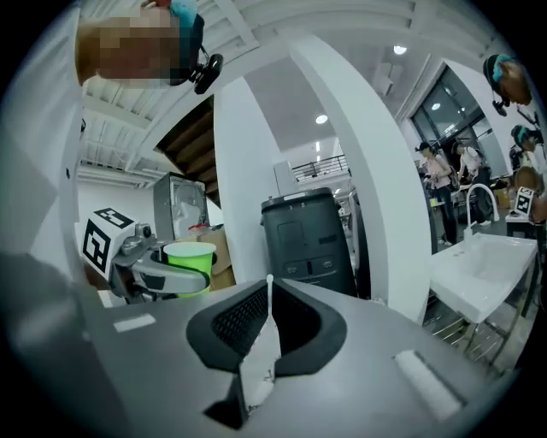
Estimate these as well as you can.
The z-distance from the camera to pixel (205,216) is 1.66 meters.
The distance from the camera to pixel (240,118) is 1.26 meters.
From the lens, pixel (300,231) is about 0.80 meters away.
The depth of pixel (216,215) is 2.73 meters.
Pixel (391,210) and pixel (332,117) differ in depth, and the closer of them is pixel (391,210).
Measured point to point, pixel (300,231) and pixel (391,210) are 0.51 meters apart.
The distance between the lens and pixel (183,198) is 1.38 meters.
